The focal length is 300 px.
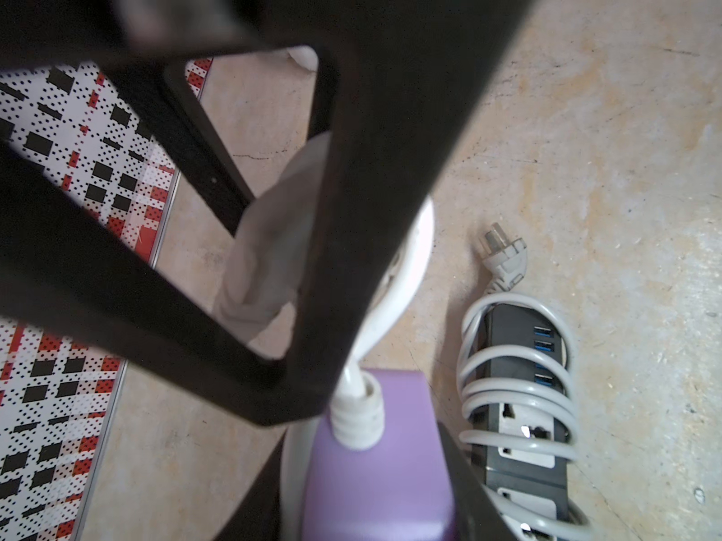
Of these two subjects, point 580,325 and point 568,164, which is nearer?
point 580,325

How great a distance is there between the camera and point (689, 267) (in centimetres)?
21.9

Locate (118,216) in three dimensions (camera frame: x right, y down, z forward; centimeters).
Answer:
(-36.2, -7.6, 45.6)

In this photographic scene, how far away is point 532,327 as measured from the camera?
0.218 m

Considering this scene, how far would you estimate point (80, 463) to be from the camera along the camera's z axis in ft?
1.493

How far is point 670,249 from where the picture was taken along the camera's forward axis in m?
0.225

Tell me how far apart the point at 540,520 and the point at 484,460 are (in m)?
0.036

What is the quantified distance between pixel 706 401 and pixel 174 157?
328 millimetres

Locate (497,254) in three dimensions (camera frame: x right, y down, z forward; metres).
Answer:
(0.109, -0.012, 0.240)

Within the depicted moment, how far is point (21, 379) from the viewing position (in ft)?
1.265

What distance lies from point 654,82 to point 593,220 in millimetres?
118

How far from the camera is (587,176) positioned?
0.253 m

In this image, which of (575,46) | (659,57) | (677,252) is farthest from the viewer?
(575,46)

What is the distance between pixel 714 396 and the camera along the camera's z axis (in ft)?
0.666

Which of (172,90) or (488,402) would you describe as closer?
(172,90)

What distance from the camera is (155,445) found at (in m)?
0.391

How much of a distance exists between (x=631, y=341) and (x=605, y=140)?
15.4 centimetres

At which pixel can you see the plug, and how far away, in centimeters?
(504, 257), 23.8 centimeters
